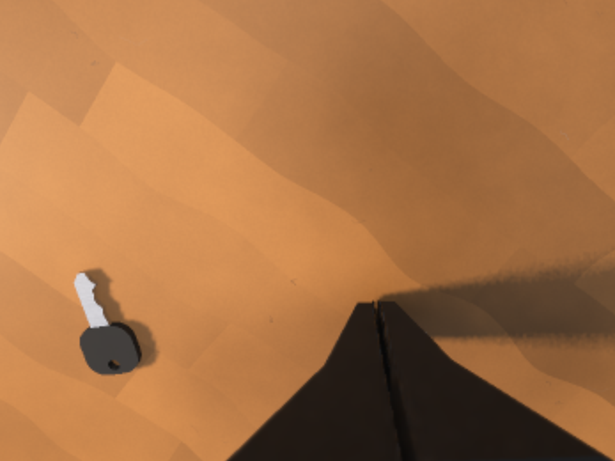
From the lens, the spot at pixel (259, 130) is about 149mm away.
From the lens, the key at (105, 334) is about 174mm away.
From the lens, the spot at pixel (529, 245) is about 152mm away.
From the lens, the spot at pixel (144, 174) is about 157mm away.
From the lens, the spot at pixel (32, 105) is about 154mm away.
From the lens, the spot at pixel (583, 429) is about 172mm away.
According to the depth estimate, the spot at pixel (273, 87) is 145mm from the camera.
